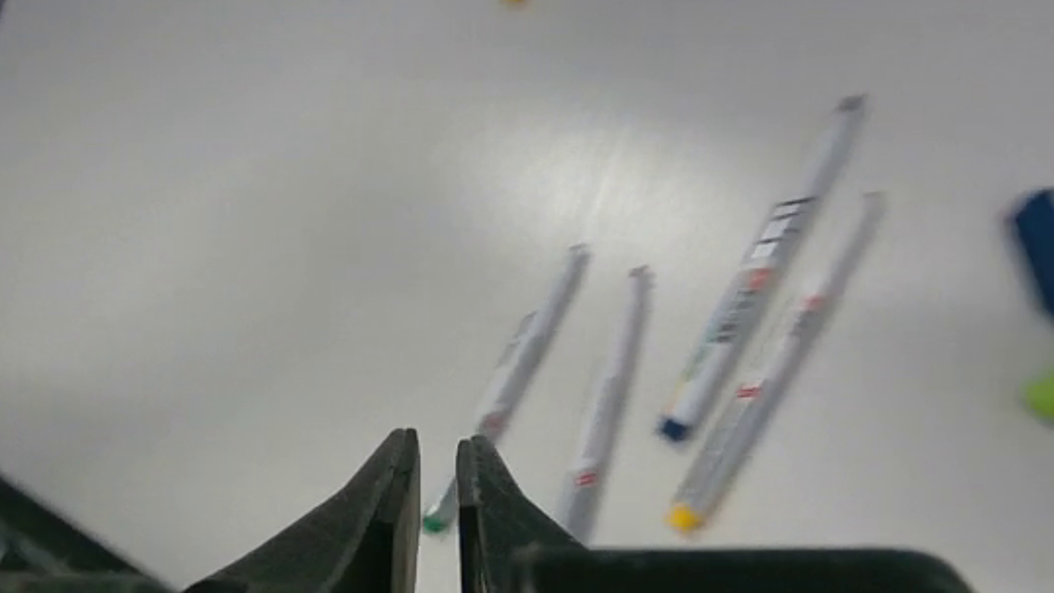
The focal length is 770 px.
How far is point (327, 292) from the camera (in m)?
0.369
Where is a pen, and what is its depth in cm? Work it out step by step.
Location: (765, 263)
Edges: (670, 439), (855, 97)
Span in the image = sqrt((855 - 670)^2 + (439 - 97)^2) = 389 px
Actual span ≈ 13.5 cm
Distance = focal length * actual span / span in the image = 770 * 13.5 / 389 = 26.7 cm
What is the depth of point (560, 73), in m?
0.327
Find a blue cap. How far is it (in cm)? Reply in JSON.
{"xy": [1039, 224], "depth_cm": 22.6}
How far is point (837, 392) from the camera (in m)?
0.253
